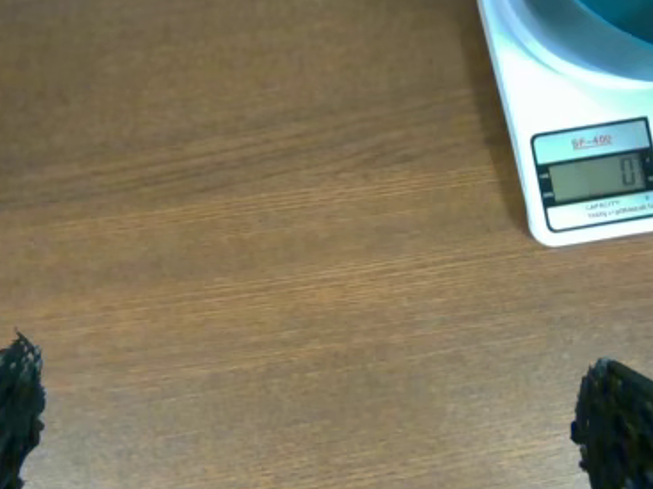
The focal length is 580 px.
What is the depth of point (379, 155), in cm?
34.2
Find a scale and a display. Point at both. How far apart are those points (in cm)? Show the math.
Scale: at (648, 155), depth ≈ 31.9 cm
Display: at (609, 175), depth ≈ 31.8 cm
Gap across the image ≈ 2.5 cm
Depth gap = 31.9 − 31.8 = 0.1 cm
Distance = √(gap across the image² + depth gap²) = √(2.5² + 0.1²) = 2.5 cm
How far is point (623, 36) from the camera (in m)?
0.245
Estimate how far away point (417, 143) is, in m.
0.343
